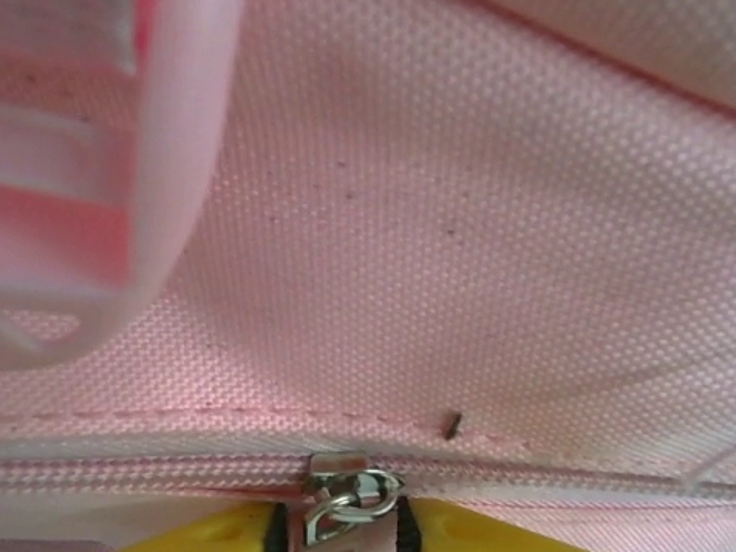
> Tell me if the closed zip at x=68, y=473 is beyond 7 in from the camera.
No.
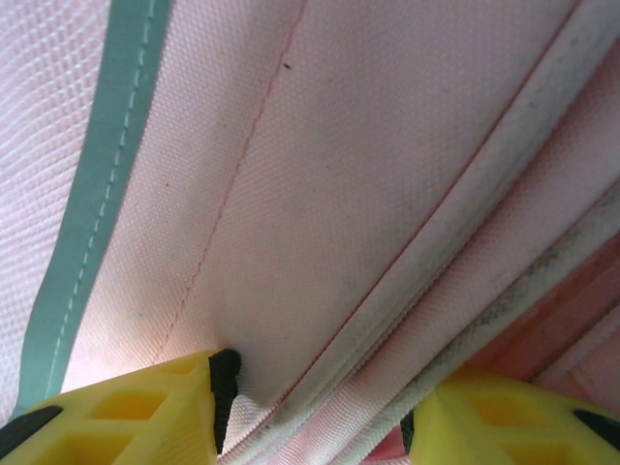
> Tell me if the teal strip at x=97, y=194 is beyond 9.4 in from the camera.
No.
